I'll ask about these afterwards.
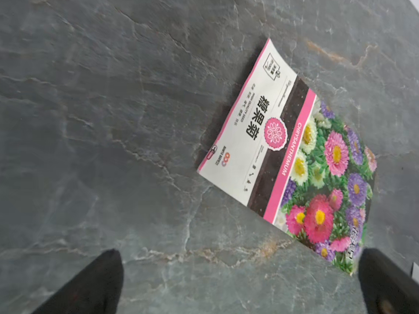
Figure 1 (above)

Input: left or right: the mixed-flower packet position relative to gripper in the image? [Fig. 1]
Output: right
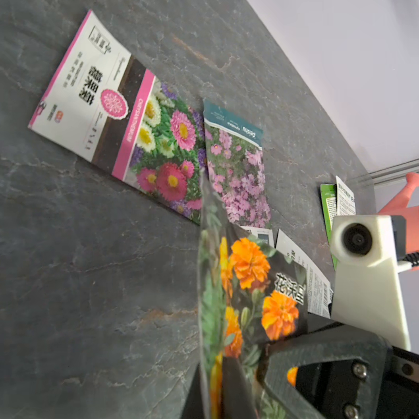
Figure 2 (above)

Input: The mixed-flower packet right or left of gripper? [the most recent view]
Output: left
